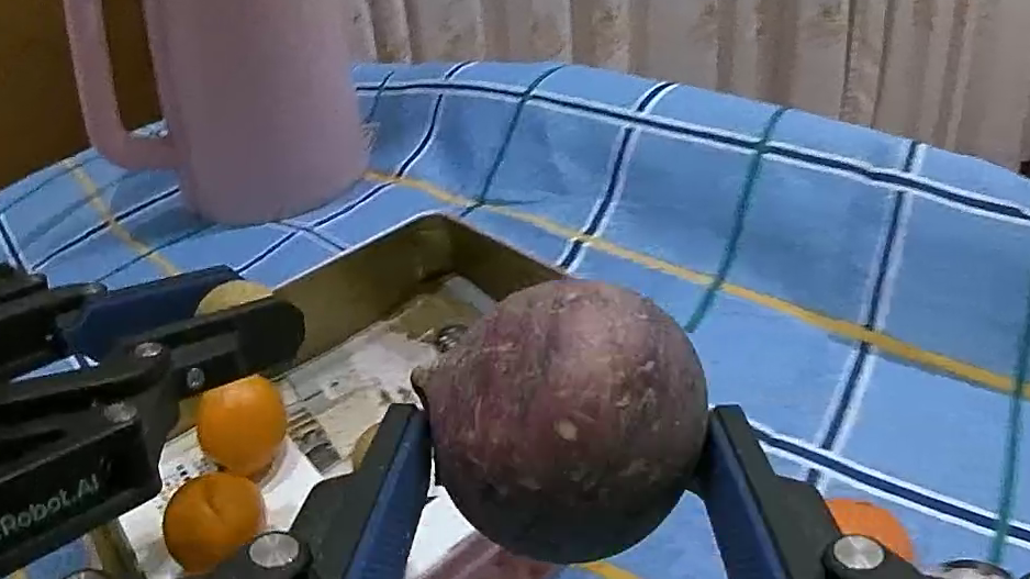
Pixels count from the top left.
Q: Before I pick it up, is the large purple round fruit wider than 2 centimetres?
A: Yep.
